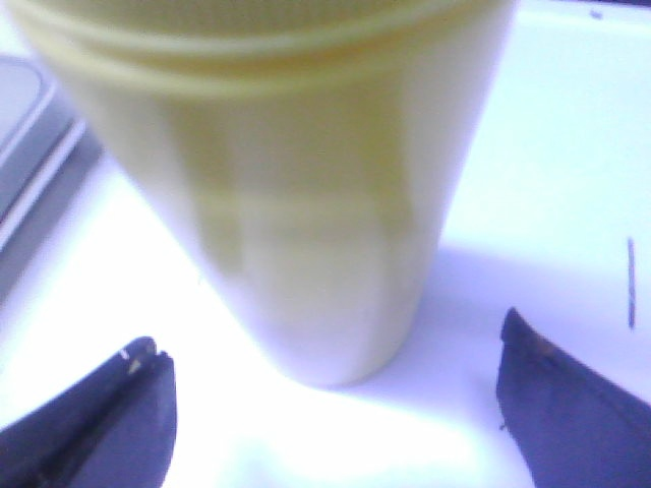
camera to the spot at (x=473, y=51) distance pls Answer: 0.101m
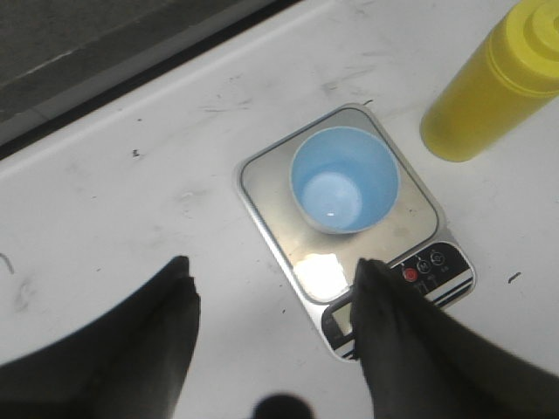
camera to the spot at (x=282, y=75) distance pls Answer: 0.444m
